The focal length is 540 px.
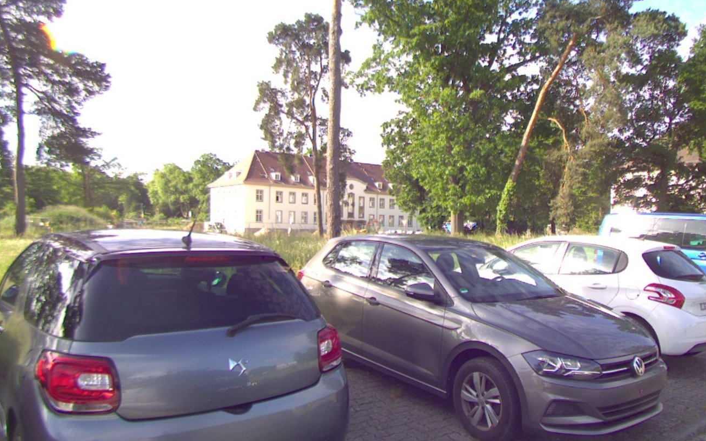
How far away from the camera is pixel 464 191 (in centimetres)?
4217

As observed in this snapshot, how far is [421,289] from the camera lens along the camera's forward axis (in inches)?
174

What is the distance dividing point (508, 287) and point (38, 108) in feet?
152

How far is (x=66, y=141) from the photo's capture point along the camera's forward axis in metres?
41.4

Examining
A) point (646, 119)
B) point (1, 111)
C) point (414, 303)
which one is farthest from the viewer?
point (646, 119)

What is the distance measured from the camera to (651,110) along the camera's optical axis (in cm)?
4515

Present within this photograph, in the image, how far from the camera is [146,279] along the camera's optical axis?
2793 millimetres

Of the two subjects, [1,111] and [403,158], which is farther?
[403,158]

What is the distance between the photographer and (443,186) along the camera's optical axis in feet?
142

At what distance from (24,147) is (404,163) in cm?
4262

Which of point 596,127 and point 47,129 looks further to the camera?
point 47,129

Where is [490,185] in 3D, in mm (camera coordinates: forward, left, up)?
(42498, -11003, 2698)

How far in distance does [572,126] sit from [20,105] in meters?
39.8

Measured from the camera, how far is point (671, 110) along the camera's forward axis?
150 feet

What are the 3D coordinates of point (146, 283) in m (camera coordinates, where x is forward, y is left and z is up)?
(2.80, 1.04, -0.31)

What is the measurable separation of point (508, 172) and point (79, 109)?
33458 millimetres

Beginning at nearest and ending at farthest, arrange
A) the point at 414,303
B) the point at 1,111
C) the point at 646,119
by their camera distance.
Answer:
the point at 414,303
the point at 1,111
the point at 646,119

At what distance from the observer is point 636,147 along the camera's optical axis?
4392 cm

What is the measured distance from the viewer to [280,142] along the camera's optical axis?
5327 cm

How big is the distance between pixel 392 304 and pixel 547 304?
135 cm

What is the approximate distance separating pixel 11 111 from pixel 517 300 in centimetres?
4124

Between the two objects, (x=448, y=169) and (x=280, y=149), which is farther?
(x=280, y=149)

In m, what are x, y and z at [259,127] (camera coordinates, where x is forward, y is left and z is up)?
(51.97, 8.73, 8.44)
